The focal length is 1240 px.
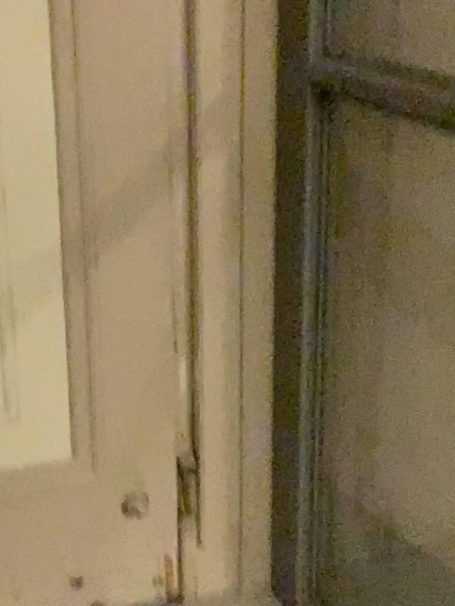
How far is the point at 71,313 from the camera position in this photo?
236 centimetres

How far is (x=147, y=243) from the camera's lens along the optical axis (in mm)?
2396

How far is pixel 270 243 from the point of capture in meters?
2.45

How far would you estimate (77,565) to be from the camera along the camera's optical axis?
253 centimetres

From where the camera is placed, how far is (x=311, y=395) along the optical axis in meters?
2.63

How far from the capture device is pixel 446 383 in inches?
92.1

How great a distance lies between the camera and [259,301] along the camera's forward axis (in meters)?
2.48

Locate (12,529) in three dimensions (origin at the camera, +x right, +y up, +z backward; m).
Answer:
(-0.43, -0.45, -2.46)

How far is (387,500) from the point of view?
2.54 m

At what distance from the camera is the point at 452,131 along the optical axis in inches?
71.3
